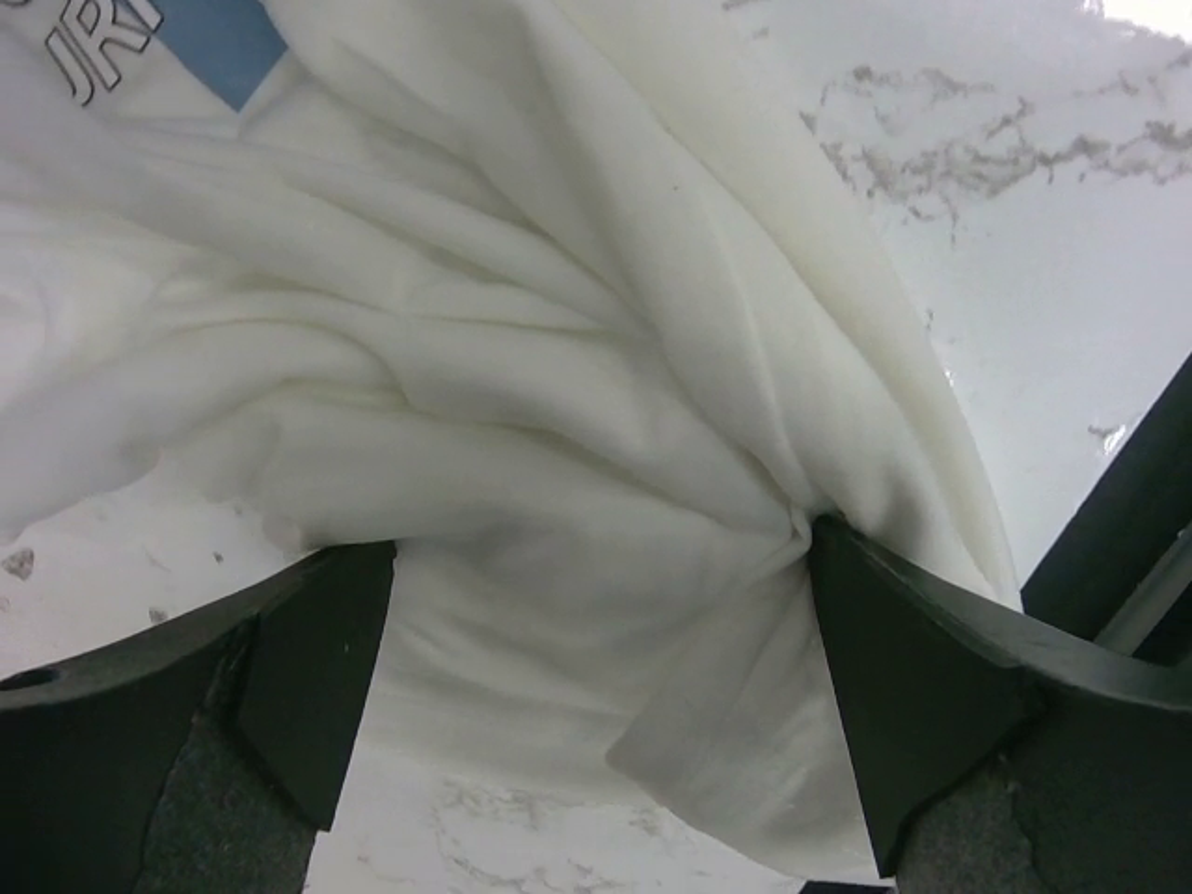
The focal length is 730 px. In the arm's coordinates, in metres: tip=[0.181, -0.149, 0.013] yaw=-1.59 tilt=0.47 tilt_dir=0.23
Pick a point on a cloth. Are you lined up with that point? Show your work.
Cloth: at (524, 298)
Going straight down, the gripper lands at: (598, 541)
Error right in the picture ~ -0.014 m
Error up in the picture ~ 0.050 m
Picture right, in the arm's axes = (cos(yaw), sin(yaw)) = (cos(-1.59), sin(-1.59)) = (-0.019, -1.000)
Picture up, in the arm's axes = (-sin(yaw), cos(yaw)) = (1.000, -0.019)
Move = error right * picture right + error up * picture up = -0.014 * (-0.019, -1.000) + 0.050 * (1.000, -0.019) = (0.050, 0.013) m
Target = tip + move = (0.181, -0.149) + (0.050, 0.013) = (0.231, -0.136) m
Distance to move = sqrt(0.050**2 + 0.013**2) = 0.052 m
Lined up (within 0.02 m)? 0.052 >= 0.02, so no
